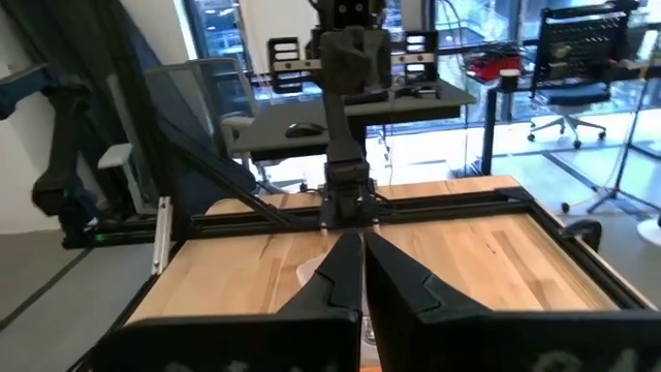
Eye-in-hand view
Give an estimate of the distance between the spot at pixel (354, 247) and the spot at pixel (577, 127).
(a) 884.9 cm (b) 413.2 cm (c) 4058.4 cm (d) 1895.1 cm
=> (b) 413.2 cm
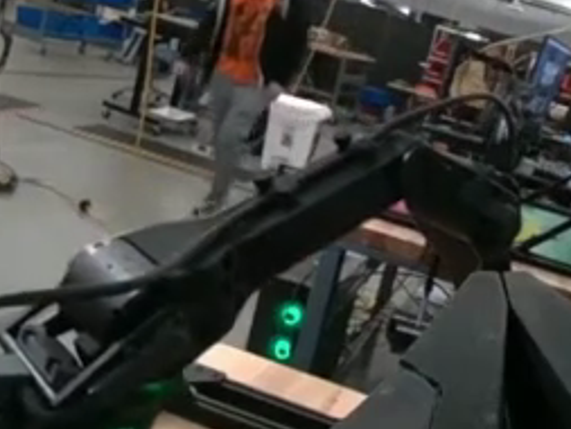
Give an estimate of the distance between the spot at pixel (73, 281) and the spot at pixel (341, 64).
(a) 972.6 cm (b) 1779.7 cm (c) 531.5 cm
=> (c) 531.5 cm
